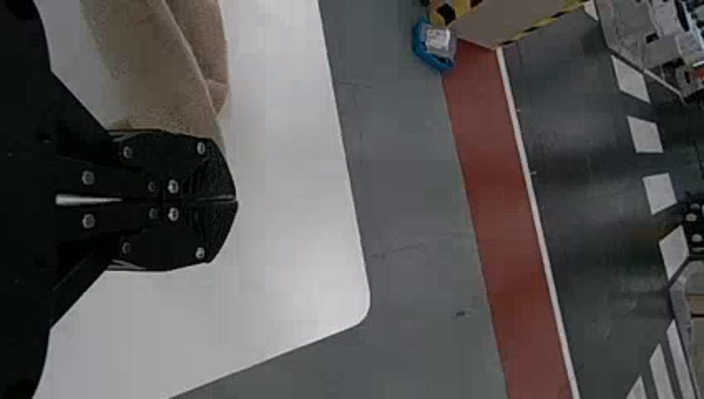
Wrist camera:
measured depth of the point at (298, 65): 0.54 meters
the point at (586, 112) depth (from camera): 4.08 meters
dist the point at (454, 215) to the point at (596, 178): 2.73 meters
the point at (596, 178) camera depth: 3.87 meters
